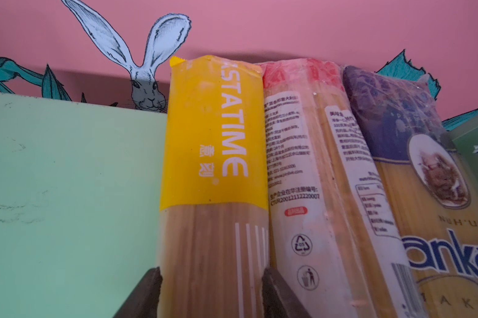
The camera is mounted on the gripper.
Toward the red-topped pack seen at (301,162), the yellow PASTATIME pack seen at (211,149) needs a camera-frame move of 5.9 cm right, 0.8 cm down and 0.1 cm forward.
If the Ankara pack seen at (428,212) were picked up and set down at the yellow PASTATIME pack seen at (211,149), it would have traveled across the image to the left.
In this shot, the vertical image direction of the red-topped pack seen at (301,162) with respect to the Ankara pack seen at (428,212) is up.
